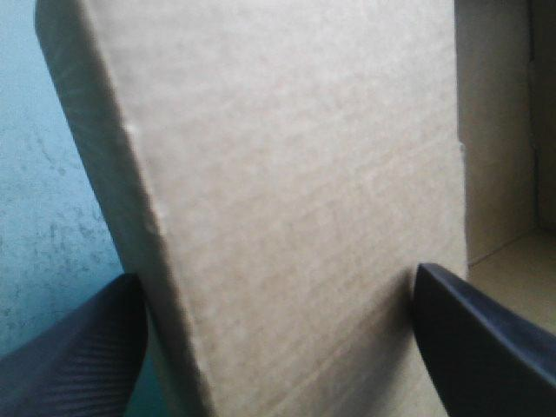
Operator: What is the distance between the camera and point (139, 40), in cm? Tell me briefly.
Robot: Estimated at 6.8 cm.
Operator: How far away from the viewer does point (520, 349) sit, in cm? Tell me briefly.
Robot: Depth: 7.5 cm.
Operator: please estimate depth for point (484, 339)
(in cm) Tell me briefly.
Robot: 8.4 cm.
